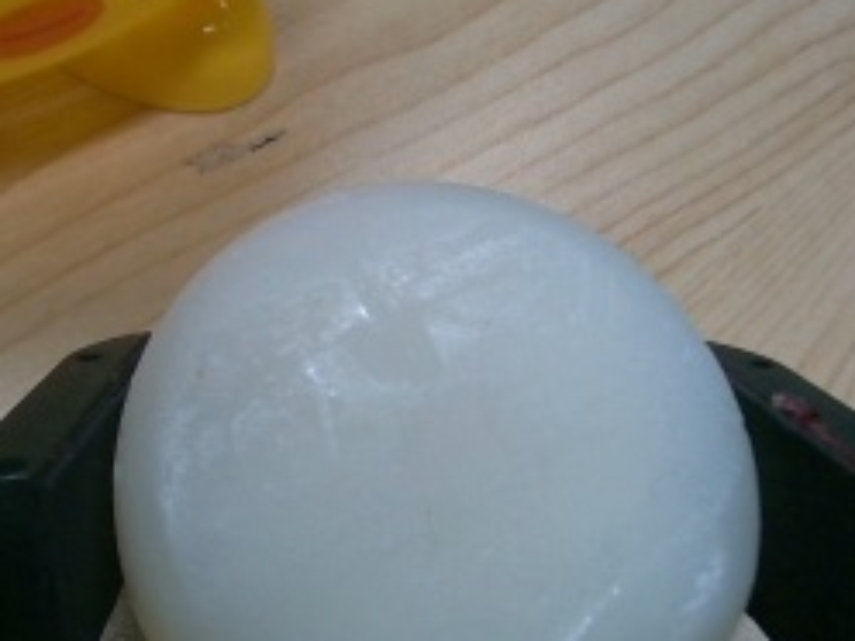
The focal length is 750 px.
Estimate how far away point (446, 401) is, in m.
0.070
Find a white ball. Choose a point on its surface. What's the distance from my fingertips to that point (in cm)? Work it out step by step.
Where the fingertips would meet: at (402, 391), depth ≈ 11.4 cm
White ball: at (436, 508), depth ≈ 6.7 cm
Forward = object depth - fingertip depth = 6.7 - 11.4 = -4.7 cm
Right of the fingertips ≈ -0.1 cm
Down from the fingertips ≈ 0.7 cm
Straight-line distance = √(forward² + right² + down²) = √((-4.7)² + (-0.1)² + 0.7²) = 4.8 cm
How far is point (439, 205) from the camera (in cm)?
8.1
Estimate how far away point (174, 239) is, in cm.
12.6
